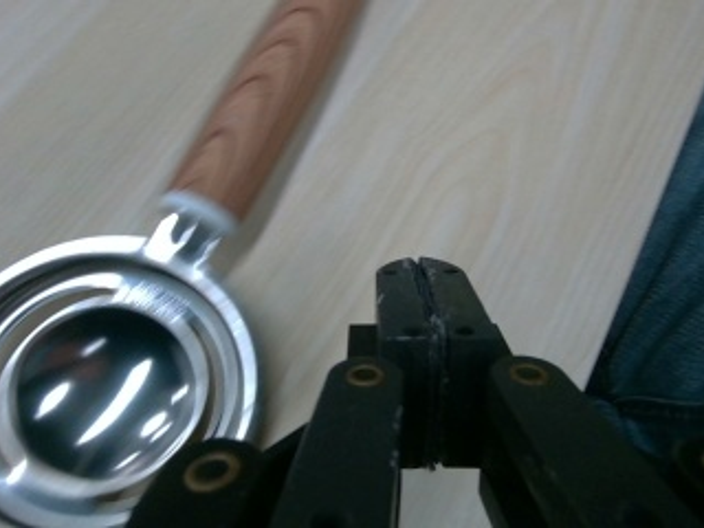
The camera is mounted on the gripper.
Input: Depth reading at the ringed steel bowl near 89,386? Tell me briefly.
Output: Estimated at 12.7 cm.
Input: What depth does the camera see the surface at 432,507 at? Tell me briefly.
Output: 13.2 cm or so.
Input: What is the distance between the surface at 432,507 and the ringed steel bowl near 89,386, measured point to point? Tell me briefly.
Output: roughly 9.8 cm
Input: How much larger is the depth of the surface at 548,194 than that of the surface at 71,214? Tell me briefly.
Output: 2.1 cm more distance.
Input: Estimate the distance between the camera and the surface at 489,304. Tell me briefly.
Output: About 14.7 cm from the camera.
Input: The surface at 89,441 closer than the surface at 498,238? Return a boolean.
Output: true
Input: Is the gap between the camera and the surface at 188,31 smaller than 7 cm? Return a boolean.
Output: false
